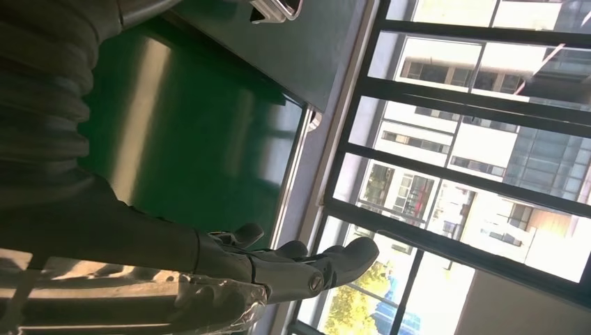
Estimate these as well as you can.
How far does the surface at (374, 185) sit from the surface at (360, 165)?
0.22 m

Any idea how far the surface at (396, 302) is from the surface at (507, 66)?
2.07 m

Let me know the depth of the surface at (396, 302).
2.44 m

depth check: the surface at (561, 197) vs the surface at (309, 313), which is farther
The surface at (309, 313)

